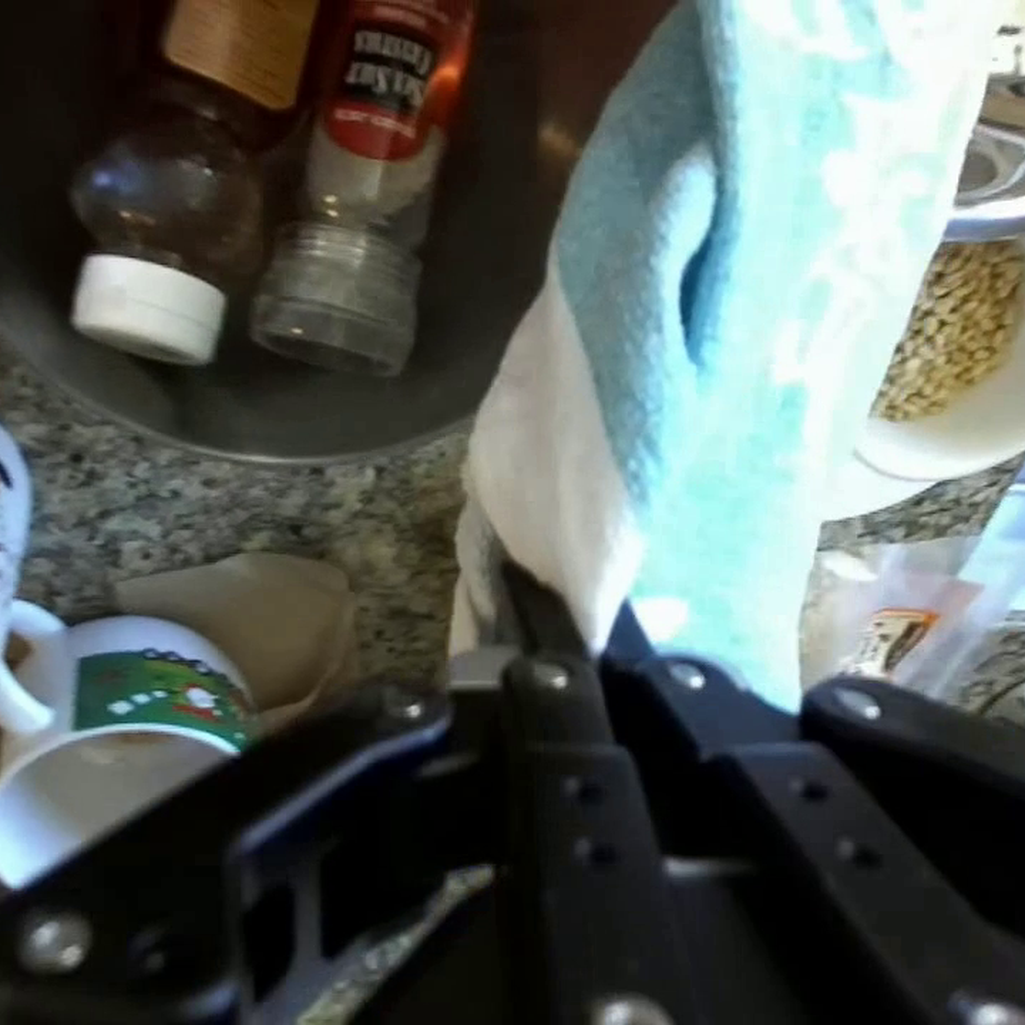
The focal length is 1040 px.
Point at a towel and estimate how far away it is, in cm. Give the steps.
Position in the image: (762, 182)
Edges: (547, 272), (881, 376)
Span in pixels = √((881 − 547)² + (376 − 272)²) = 350 px
Actual span ≈ 5.5 cm
Distance from the camera = focal length × actual span ÷ span in pixels = 1040 × 5.5 ÷ 350 = 16.3 cm
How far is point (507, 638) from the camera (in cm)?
14.8
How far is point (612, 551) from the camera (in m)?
0.14
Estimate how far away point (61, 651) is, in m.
0.45
